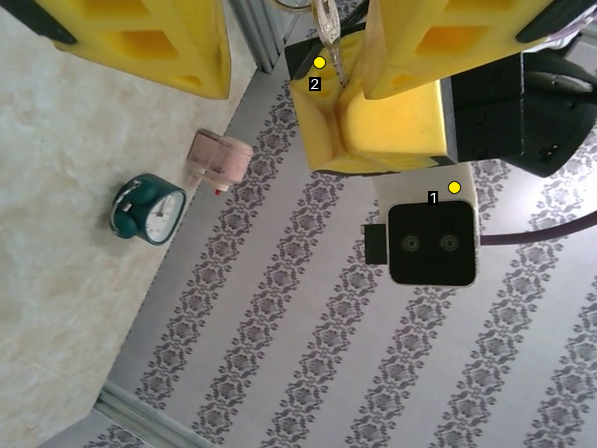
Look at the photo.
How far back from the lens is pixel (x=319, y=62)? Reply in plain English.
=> Its depth is about 12.8 centimetres.
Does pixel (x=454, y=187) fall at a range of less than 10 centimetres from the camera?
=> no
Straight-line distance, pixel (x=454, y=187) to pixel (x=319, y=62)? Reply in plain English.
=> roughly 9.4 centimetres
